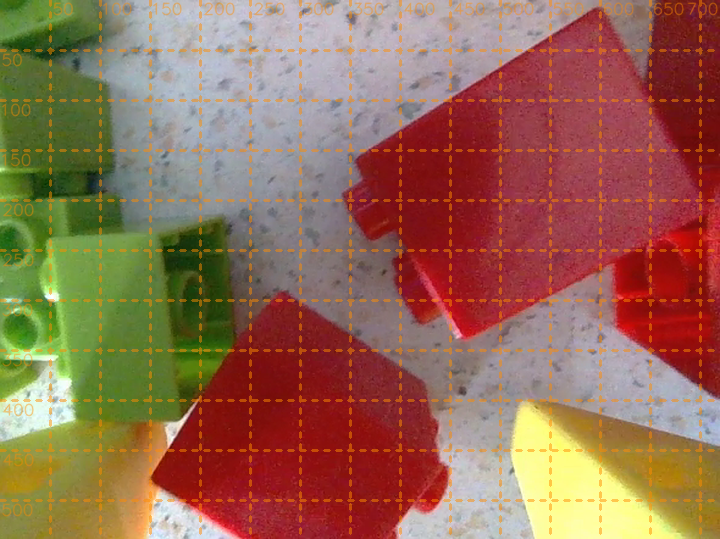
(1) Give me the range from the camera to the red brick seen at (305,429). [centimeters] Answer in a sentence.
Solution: It's about 7.6 cm away.
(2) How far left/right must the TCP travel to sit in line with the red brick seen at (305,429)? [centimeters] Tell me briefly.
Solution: Estimate: 0.5 cm left.
